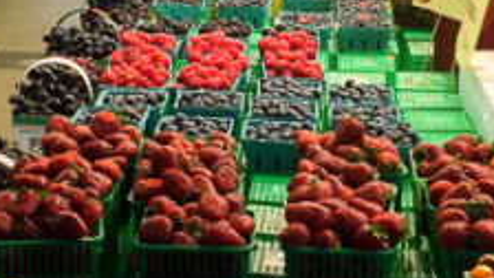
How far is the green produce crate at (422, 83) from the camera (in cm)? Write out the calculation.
Edges: (395, 81), (457, 83)
Actual span ≈ 17.7 cm
Apparent span = √((457 - 395)² + (83 - 81)²) = 62 px
Focal length ≈ 1280 px
Depth = focal length × actual span / apparent span = 1280 × 17.7 / 62 = 365.4 cm
